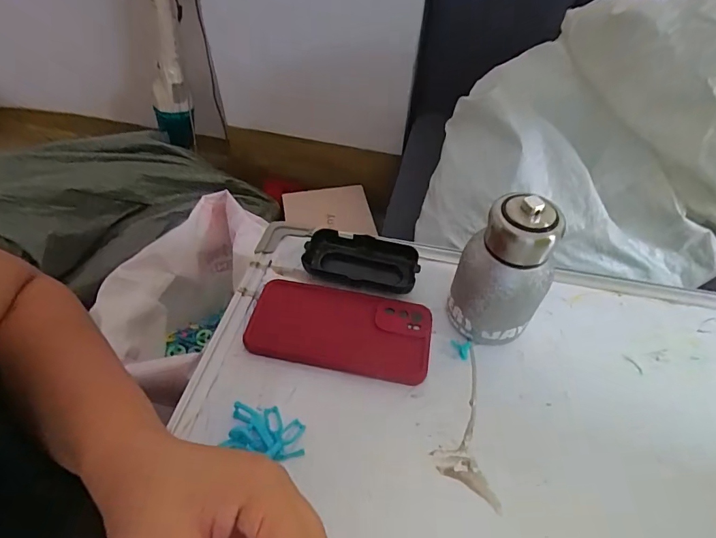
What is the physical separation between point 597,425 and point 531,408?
0.053 m

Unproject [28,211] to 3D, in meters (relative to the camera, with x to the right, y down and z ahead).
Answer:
(-0.759, -0.132, 0.964)

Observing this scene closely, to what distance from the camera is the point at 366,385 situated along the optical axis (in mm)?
349

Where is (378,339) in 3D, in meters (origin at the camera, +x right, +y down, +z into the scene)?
(0.018, 0.062, 0.365)

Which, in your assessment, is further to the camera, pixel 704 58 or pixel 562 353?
pixel 704 58

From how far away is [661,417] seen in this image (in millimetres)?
337

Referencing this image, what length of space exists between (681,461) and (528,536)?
0.458 ft

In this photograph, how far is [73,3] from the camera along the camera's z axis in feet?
3.397

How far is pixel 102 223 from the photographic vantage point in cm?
102.2

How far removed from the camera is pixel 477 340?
37.3 centimetres

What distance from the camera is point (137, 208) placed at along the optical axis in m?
1.041

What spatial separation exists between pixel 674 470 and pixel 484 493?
149 mm

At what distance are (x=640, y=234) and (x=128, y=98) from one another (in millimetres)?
1316

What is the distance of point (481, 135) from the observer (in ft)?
2.102

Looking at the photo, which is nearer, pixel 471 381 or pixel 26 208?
pixel 471 381

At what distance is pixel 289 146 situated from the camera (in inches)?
43.99

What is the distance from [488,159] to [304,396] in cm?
44.6

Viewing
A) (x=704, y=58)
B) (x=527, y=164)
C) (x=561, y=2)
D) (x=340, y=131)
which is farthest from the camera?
(x=340, y=131)

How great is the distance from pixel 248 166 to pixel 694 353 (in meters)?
1.179

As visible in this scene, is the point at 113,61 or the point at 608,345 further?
the point at 113,61

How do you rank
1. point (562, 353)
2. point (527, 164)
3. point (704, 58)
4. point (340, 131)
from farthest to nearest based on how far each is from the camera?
1. point (340, 131)
2. point (527, 164)
3. point (704, 58)
4. point (562, 353)

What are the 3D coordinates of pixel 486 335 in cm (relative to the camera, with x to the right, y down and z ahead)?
(11.2, 5.7, 35.7)

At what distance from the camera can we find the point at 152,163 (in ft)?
3.572
